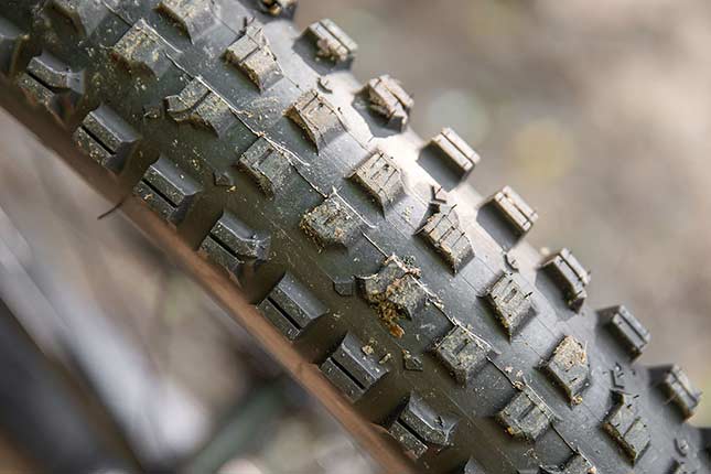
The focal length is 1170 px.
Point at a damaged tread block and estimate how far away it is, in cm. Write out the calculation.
Location: (627, 427)
Edge pixels: (615, 391), (638, 459)
Apparent size = √((638 - 615)² + (459 - 391)²) = 72 px
Real size ≈ 1.6 cm
Depth = focal length × real size / apparent size = 1170 × 1.6 / 72 = 26.0 cm
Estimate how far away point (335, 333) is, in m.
0.25
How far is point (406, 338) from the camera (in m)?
0.25
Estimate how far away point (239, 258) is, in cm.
25.2
